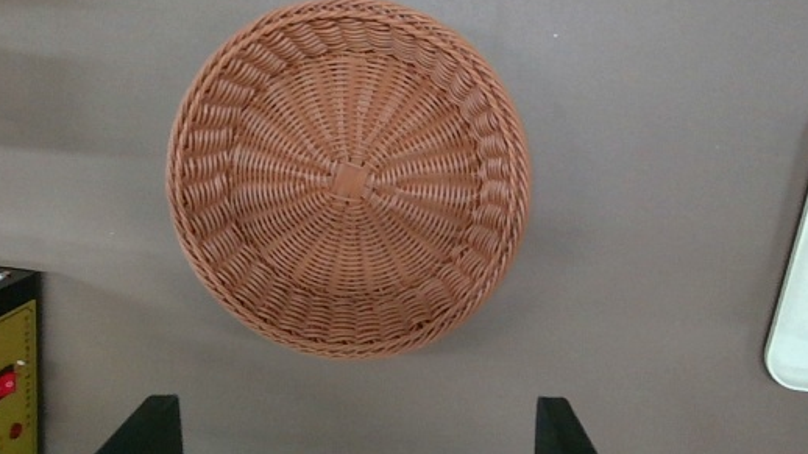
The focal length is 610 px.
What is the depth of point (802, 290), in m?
0.543
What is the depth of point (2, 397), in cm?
52.0
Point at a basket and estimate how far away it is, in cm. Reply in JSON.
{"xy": [350, 156], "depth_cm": 52.5}
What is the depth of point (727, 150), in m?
0.526
